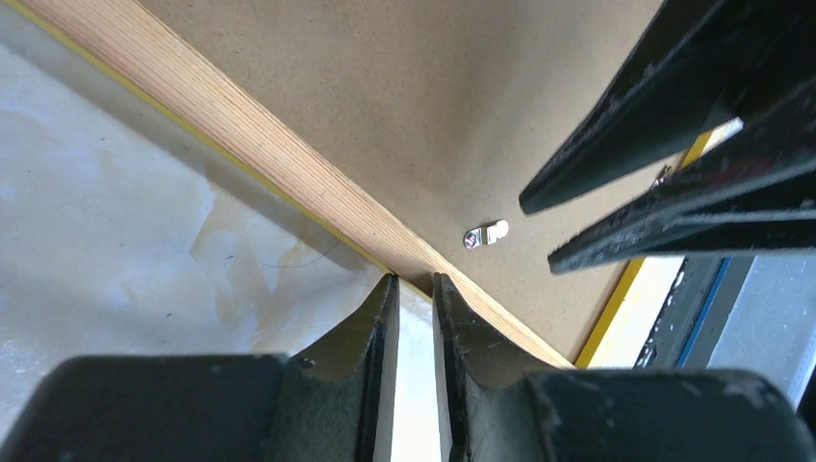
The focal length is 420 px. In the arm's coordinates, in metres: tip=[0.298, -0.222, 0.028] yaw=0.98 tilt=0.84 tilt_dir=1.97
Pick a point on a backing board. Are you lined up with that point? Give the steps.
Backing board: pixel (386, 86)
Going straight down, the gripper lands at: (414, 284)
Offset right in the picture ≈ -0.008 m
Offset up in the picture ≈ 0.068 m
Picture right, in the arm's axes = (cos(yaw), sin(yaw)) = (cos(0.98), sin(0.98)) = (0.557, 0.830)
Picture up, in the arm's axes = (-sin(yaw), cos(yaw)) = (-0.830, 0.557)
Move = offset right × picture right + offset up × picture up = -0.008 × (0.557, 0.830) + 0.068 × (-0.830, 0.557) = (-0.061, 0.031) m
Target = tip + move = (0.298, -0.222) + (-0.061, 0.031) = (0.237, -0.191) m
Distance to move = √((-0.061)² + 0.031²) = 0.068 m
Lined up (within 0.02 m)? 0.068 ≥ 0.02, so no
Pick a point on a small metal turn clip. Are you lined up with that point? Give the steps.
Small metal turn clip: pixel (486, 233)
Going straight down, the gripper lands at: (414, 284)
Offset right in the picture ≈ 0.039 m
Offset up in the picture ≈ 0.014 m
Picture right, in the arm's axes = (cos(yaw), sin(yaw)) = (cos(0.98), sin(0.98)) = (0.557, 0.830)
Picture up, in the arm's axes = (-sin(yaw), cos(yaw)) = (-0.830, 0.557)
Move = offset right × picture right + offset up × picture up = 0.039 × (0.557, 0.830) + 0.014 × (-0.830, 0.557) = (0.010, 0.040) m
Target = tip + move = (0.298, -0.222) + (0.010, 0.040) = (0.308, -0.182) m
Distance to move = √(0.010² + 0.040²) = 0.041 m
Lined up (within 0.02 m)? 0.041 ≥ 0.02, so no
